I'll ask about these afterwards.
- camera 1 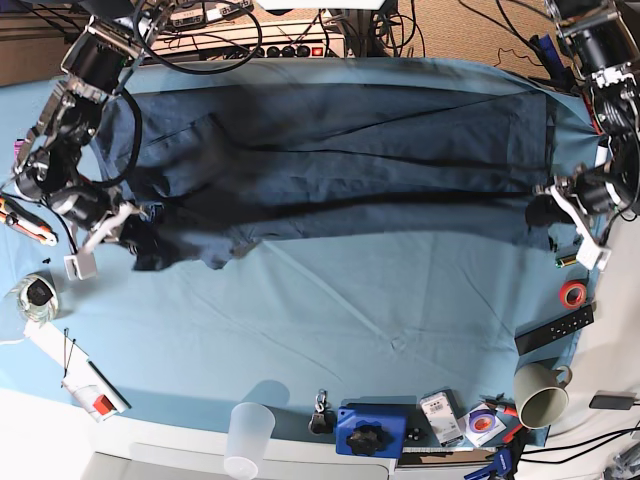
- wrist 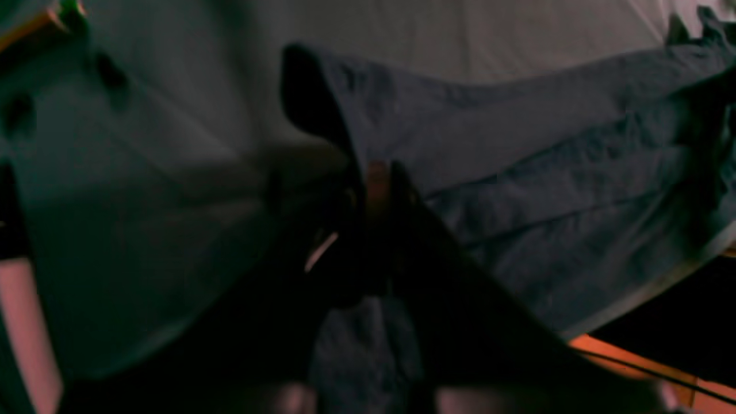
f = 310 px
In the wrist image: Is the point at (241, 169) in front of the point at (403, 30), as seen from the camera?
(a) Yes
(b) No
a

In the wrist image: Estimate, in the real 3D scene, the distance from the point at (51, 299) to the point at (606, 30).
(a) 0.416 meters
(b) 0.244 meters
a

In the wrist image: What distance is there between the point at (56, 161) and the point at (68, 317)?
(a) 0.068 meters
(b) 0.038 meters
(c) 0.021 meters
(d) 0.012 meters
a

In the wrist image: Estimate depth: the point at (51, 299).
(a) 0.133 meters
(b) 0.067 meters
a

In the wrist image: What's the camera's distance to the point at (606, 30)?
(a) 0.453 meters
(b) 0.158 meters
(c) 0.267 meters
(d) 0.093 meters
c

